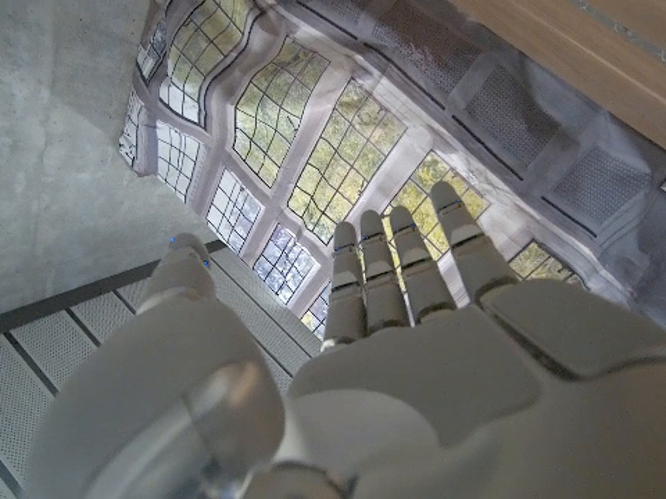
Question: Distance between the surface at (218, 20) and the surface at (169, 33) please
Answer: About 146 mm.

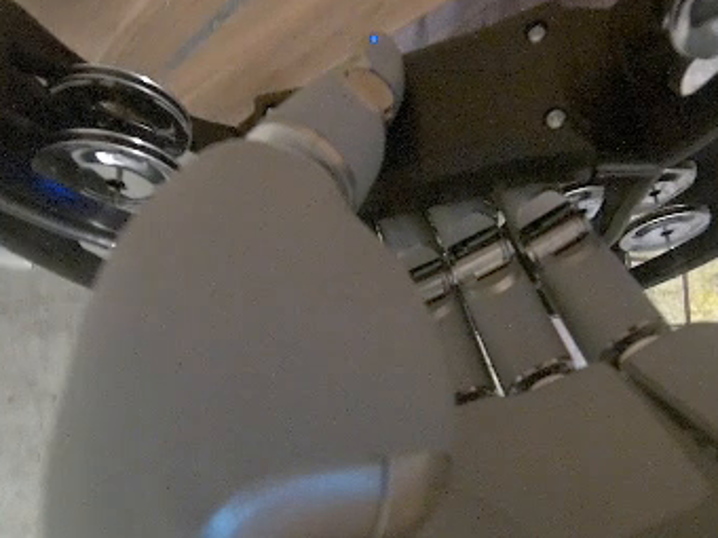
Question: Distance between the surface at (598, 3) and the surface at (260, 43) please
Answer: About 401 mm.

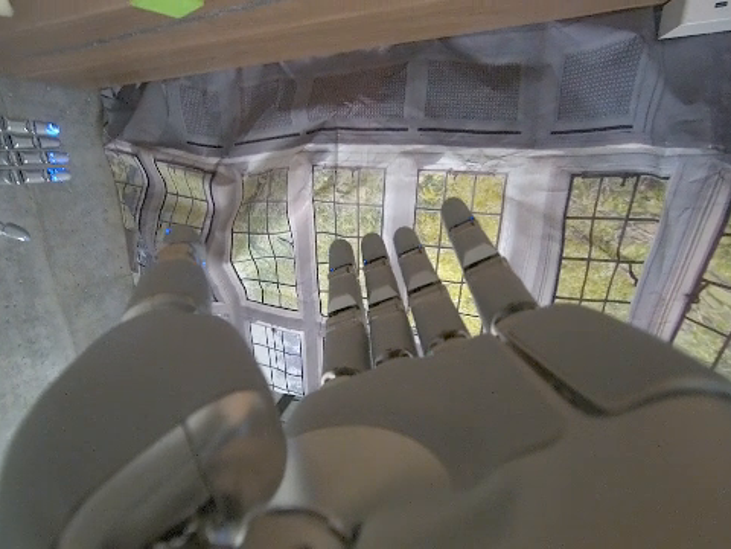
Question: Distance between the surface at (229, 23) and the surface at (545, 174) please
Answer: About 604 mm.

